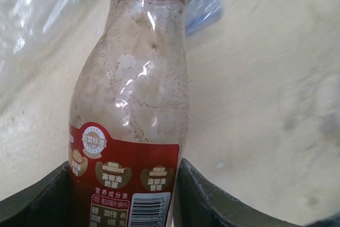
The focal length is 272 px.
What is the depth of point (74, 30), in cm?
21.4
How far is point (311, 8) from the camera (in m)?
0.26
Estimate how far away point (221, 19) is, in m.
0.24
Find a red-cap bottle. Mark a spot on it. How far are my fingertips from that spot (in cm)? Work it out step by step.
Where the fingertips would meet: pixel (127, 163), depth ≈ 14.8 cm
Red-cap bottle: pixel (128, 91), depth ≈ 10.6 cm
Forward = object depth - fingertip depth = 10.6 - 14.8 = -4.2 cm
Right of the fingertips ≈ 0.3 cm
Down from the fingertips ≈ -3.5 cm
Straight-line distance = sqrt(forward^2 + right^2 + down^2) = sqrt((-4.2)^2 + 0.3^2 + (-3.5)^2) = 5.5 cm
